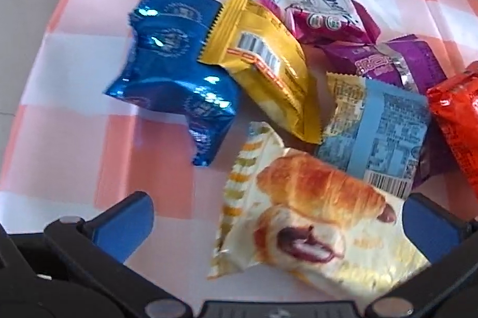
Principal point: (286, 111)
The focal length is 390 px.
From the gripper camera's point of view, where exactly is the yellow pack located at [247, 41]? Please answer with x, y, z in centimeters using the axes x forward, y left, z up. 19.1, 1.6, 3.2
